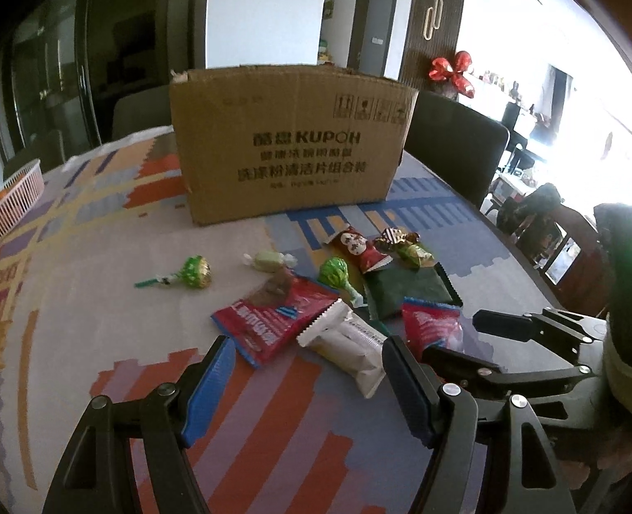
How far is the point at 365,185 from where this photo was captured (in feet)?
0.912

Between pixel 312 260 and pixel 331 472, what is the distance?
0.565 feet

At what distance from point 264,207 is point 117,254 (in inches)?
6.70

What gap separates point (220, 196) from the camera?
22.7 cm

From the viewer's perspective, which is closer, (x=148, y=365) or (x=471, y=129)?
(x=148, y=365)

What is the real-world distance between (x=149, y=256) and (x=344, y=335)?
199 mm

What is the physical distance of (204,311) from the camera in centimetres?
18.0

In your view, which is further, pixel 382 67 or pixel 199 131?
pixel 382 67

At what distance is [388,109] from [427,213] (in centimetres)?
15.3

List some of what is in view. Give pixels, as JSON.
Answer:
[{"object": "window", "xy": [579, 128]}]

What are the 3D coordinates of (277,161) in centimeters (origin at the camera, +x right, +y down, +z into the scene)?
(-3.5, -8.8, 22.1)

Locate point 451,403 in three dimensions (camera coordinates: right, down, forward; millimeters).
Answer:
(43, 45, 62)

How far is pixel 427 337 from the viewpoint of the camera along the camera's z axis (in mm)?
143

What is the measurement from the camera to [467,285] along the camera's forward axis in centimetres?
22.9

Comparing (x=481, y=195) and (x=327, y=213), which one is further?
(x=481, y=195)

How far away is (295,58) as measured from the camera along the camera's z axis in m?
1.069

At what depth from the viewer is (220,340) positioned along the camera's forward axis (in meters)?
0.099

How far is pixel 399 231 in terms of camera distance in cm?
24.5
